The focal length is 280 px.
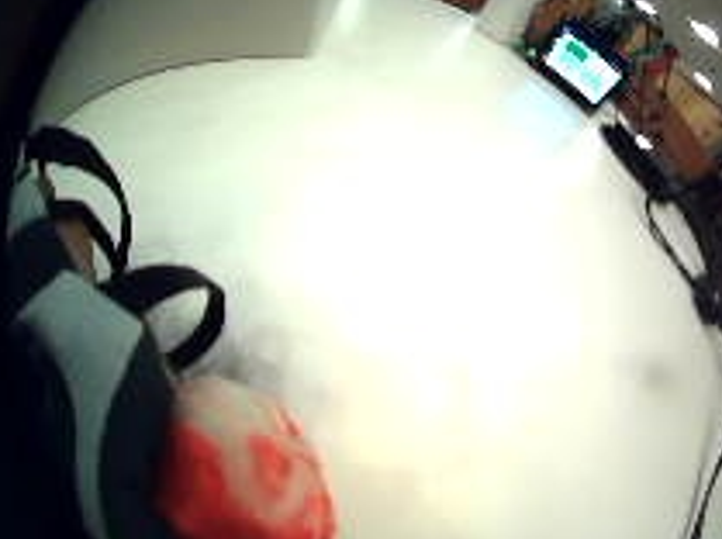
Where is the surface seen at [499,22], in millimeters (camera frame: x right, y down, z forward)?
(186, -402, 297)

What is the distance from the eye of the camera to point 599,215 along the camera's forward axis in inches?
6.52

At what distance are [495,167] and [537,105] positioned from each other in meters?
0.167

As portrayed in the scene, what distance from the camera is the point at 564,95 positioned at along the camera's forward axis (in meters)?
0.286

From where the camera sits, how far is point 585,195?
6.86 inches

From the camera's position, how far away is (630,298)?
131 mm

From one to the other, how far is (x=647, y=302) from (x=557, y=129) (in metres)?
0.198

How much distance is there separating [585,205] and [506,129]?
92 millimetres

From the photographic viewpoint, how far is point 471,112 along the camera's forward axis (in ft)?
0.618

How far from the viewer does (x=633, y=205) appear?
19.3 cm

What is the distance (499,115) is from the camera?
19.7cm

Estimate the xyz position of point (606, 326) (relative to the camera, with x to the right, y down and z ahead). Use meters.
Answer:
(0.137, 0.038, 0.118)

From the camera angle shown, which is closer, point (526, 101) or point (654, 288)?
point (654, 288)

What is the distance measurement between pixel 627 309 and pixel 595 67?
1.188 feet

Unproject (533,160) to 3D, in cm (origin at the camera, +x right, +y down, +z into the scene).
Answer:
(12.9, -8.5, 17.8)

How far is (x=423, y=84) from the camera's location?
19.3 cm

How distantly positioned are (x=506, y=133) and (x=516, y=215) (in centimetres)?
9.2

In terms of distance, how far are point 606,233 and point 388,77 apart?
0.703ft

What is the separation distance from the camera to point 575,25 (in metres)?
0.211
